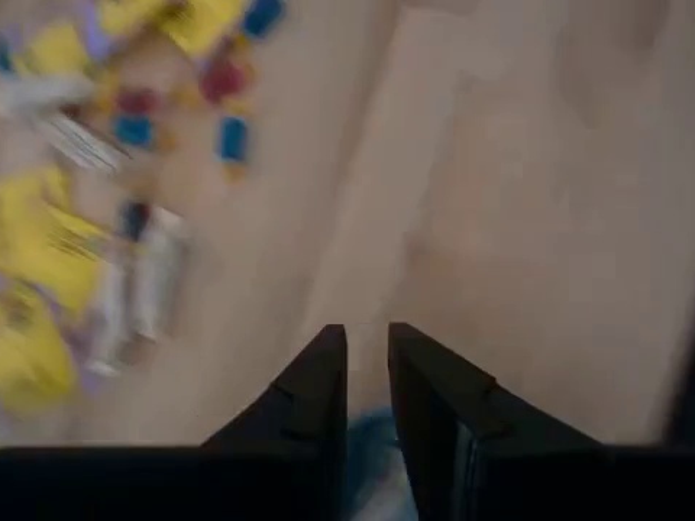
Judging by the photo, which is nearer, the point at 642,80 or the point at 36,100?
the point at 642,80

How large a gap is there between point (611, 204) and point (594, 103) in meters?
0.057

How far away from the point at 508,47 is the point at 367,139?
0.313 ft

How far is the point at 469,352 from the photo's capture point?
0.266 meters

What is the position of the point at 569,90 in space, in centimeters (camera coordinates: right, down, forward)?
(12.2, -9.4, 26.7)

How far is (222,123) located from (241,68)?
0.123 feet

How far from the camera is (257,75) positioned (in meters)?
0.304

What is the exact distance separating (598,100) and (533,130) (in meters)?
0.036

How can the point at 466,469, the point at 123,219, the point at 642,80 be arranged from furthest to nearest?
1. the point at 123,219
2. the point at 642,80
3. the point at 466,469

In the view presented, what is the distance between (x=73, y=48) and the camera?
0.322 m

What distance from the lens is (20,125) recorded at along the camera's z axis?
339 millimetres

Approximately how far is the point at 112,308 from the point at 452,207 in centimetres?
22.3

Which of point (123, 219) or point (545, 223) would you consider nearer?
point (545, 223)

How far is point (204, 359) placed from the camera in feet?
0.970

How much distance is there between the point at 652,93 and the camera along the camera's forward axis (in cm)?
25.9

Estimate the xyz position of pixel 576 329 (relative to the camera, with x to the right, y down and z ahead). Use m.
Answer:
(0.122, 0.037, 0.257)

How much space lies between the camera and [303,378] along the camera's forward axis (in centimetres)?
7.6

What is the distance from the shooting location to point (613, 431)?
0.819 ft

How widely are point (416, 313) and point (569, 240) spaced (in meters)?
0.091

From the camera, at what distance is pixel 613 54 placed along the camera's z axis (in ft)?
0.867

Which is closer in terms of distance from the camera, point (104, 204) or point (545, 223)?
point (545, 223)

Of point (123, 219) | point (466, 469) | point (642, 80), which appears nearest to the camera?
point (466, 469)

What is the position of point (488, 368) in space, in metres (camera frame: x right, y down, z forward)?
(0.078, 0.060, 0.264)
